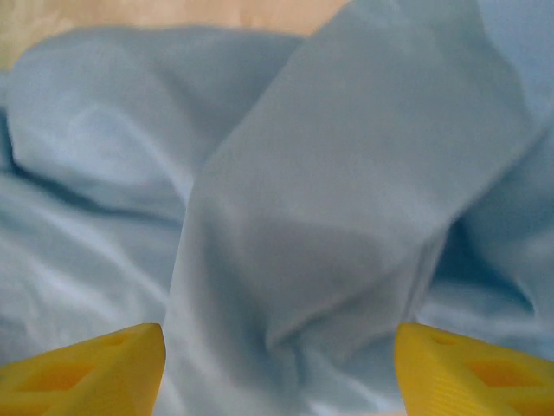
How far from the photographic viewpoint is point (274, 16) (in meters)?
0.180

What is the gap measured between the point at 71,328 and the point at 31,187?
10.0cm

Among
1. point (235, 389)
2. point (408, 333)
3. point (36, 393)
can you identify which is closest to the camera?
point (36, 393)

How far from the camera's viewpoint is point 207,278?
0.446ft

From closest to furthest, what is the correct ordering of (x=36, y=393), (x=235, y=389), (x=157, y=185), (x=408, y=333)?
(x=36, y=393) → (x=408, y=333) → (x=235, y=389) → (x=157, y=185)

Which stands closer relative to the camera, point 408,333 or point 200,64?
point 408,333

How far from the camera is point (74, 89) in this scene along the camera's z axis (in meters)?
0.159

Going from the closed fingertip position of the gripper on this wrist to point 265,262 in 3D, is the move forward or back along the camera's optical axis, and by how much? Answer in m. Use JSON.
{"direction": "forward", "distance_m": 0.046}

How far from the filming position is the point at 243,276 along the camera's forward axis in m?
0.140

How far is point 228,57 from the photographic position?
0.148 metres

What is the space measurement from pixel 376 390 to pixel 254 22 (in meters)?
0.191

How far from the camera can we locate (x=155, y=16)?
201 mm

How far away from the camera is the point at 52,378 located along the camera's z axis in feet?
0.229

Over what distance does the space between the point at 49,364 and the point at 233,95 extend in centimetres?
11.8

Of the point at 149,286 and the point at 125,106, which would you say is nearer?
the point at 125,106

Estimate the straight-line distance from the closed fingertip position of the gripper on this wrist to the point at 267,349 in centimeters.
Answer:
5.9

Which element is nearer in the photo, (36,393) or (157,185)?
(36,393)

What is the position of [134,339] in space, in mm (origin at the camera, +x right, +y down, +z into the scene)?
(-33, 30, 79)

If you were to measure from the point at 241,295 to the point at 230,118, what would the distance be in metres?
0.076

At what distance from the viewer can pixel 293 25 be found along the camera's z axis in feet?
0.582

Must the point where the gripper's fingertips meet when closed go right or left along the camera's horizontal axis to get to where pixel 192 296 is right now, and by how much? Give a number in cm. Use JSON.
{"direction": "left", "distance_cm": 3.4}

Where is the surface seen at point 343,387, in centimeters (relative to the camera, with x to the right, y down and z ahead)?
(2.9, 7.8, 14.9)

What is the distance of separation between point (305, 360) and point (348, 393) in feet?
0.078

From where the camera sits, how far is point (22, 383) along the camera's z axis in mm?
63

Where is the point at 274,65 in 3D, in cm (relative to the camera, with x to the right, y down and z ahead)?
(-0.1, -6.6, 15.3)

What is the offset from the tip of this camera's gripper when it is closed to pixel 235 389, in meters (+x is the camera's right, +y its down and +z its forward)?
(-0.018, 0.039, 0.049)

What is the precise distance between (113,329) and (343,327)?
0.151 meters
